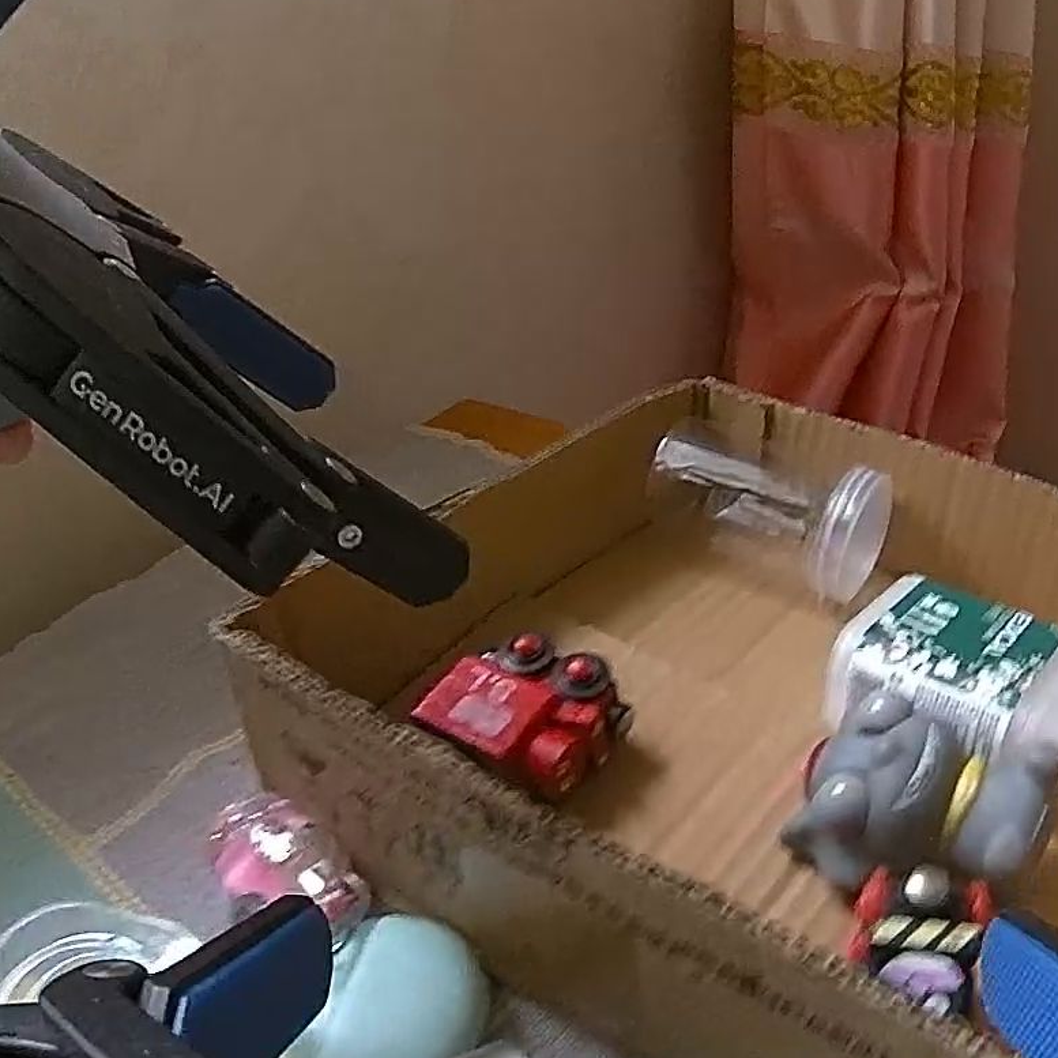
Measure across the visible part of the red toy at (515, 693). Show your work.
True span ≈ 5.5 cm
Endpoints: (460, 660), (611, 751)
Apparent span = √((611 - 460)² + (751 - 660)²) = 176 px
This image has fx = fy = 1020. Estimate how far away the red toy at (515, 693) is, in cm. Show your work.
Depth = focal length × true span / apparent span = 1020 × 5.5 / 176 = 31.9 cm
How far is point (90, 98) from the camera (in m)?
0.362
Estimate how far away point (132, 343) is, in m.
0.138
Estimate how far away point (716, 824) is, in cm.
30.3
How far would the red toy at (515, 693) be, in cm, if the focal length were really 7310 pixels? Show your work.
Depth = focal length × true span / apparent span = 7310 × 5.5 / 176 = 228.4 cm
